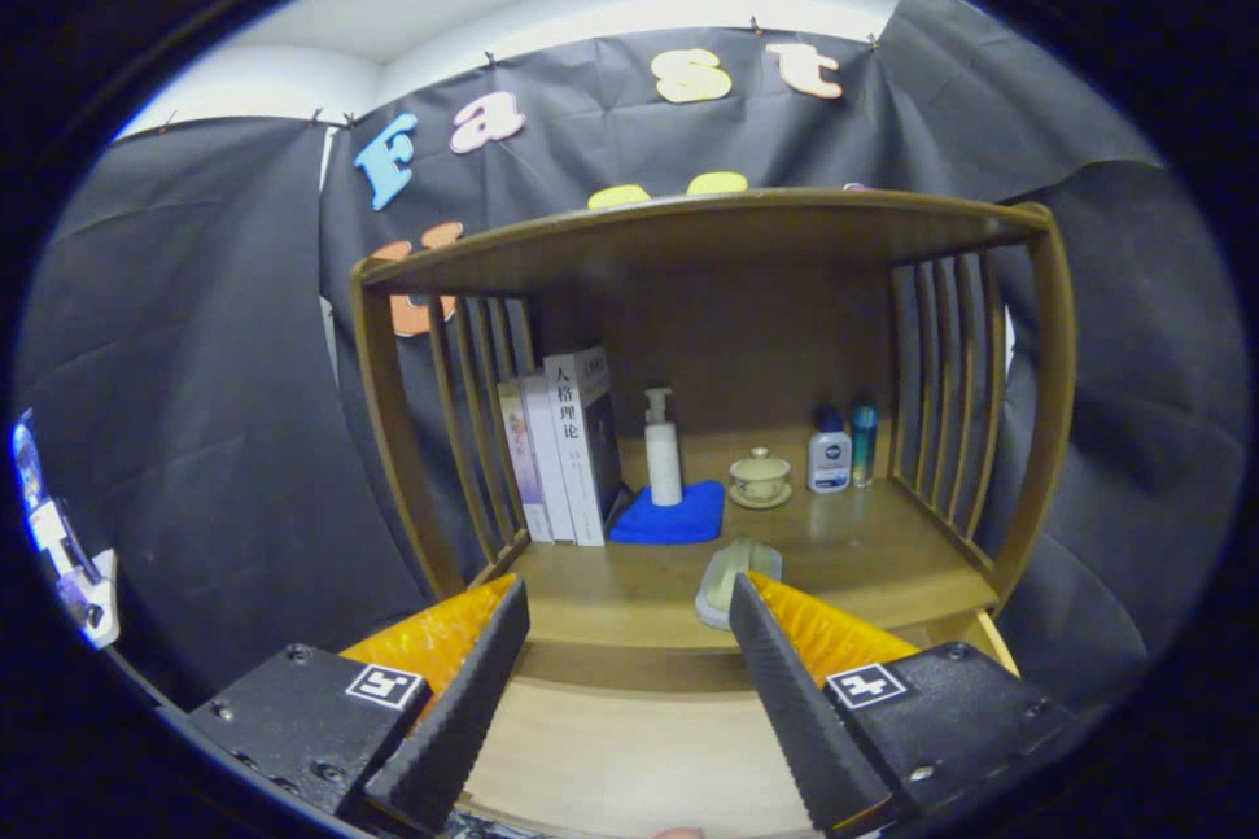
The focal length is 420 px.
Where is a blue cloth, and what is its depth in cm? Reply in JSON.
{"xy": [685, 523], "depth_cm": 50.2}
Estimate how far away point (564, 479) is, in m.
0.483
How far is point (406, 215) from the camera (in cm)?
86.6
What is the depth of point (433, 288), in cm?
35.3
